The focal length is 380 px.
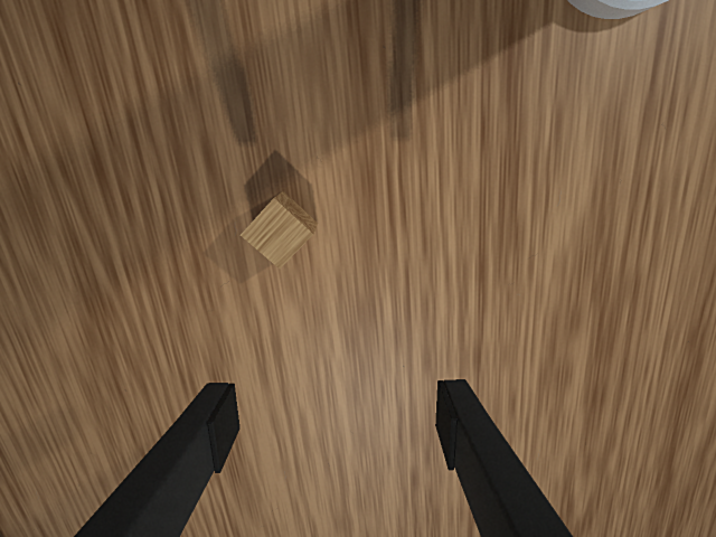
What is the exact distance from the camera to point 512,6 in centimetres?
21.6

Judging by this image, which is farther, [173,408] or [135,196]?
[173,408]

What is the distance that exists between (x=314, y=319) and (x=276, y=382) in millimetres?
63

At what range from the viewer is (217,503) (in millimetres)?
337

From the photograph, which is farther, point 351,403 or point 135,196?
point 351,403

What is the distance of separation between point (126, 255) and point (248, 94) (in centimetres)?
13.9

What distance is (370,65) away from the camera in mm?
225

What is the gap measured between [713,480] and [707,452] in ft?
0.12

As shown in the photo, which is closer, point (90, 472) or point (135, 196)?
point (135, 196)

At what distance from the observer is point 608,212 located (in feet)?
0.84

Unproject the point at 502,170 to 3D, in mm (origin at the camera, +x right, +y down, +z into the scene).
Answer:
(95, -64, 246)

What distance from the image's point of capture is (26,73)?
22.4 centimetres

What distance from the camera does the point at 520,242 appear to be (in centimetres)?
26.2

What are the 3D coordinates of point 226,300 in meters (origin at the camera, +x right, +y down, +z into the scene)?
(-0.096, 0.023, 0.274)

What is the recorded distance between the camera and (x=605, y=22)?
0.22m

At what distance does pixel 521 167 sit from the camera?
24.6 cm

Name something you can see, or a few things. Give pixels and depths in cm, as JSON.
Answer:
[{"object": "block", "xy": [280, 229], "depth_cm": 22.5}]

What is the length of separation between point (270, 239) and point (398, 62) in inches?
5.18
